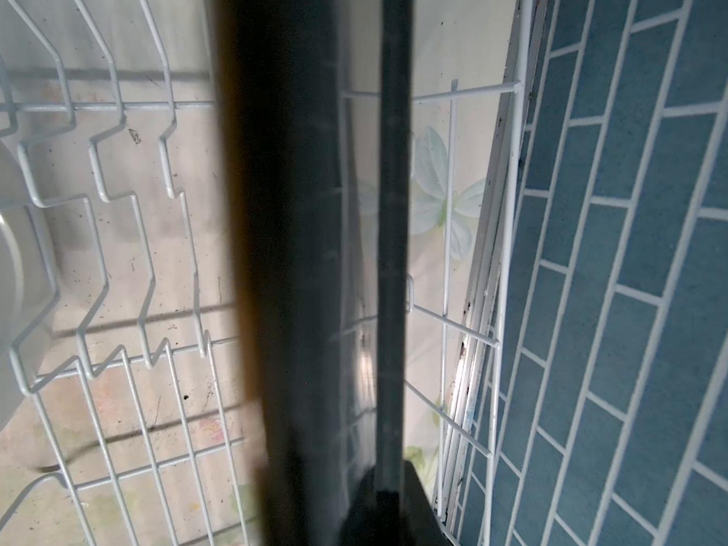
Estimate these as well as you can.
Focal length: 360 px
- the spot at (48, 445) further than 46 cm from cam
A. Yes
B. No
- B. No
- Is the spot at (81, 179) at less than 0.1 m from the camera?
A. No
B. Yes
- A. No
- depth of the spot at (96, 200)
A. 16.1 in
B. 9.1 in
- B. 9.1 in
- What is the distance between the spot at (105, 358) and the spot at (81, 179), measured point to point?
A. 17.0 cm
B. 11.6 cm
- B. 11.6 cm
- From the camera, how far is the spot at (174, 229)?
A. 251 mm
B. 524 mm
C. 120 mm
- A. 251 mm
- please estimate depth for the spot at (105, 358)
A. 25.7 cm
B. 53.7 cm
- A. 25.7 cm
